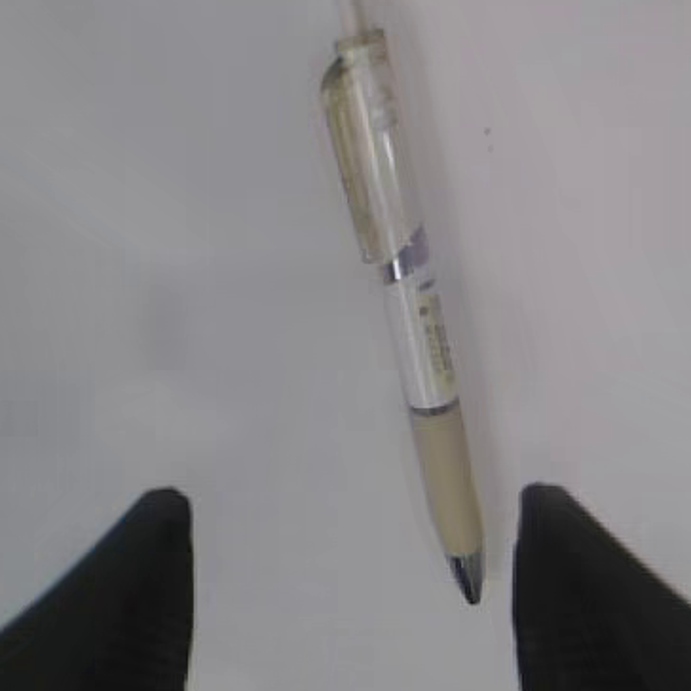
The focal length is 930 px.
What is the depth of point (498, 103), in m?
0.20
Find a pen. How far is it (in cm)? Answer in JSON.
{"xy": [357, 84], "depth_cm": 19.3}
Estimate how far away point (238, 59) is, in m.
0.20
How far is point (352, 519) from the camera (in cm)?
22.9
